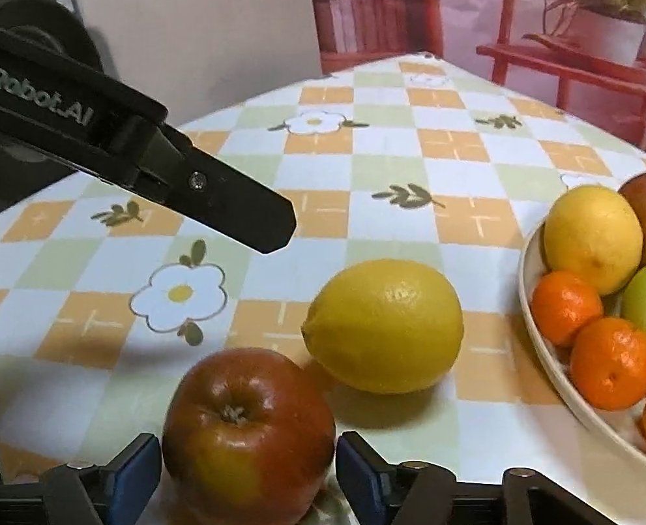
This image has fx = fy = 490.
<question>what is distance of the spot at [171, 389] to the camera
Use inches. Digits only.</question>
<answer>8.3</answer>
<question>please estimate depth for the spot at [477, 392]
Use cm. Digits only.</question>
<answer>20.1</answer>
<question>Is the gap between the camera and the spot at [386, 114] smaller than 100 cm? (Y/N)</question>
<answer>Y</answer>
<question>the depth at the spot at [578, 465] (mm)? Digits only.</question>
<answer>168</answer>
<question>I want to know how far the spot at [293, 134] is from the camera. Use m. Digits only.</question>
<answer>0.411</answer>
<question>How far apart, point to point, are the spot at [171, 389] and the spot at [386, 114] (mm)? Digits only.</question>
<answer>326</answer>
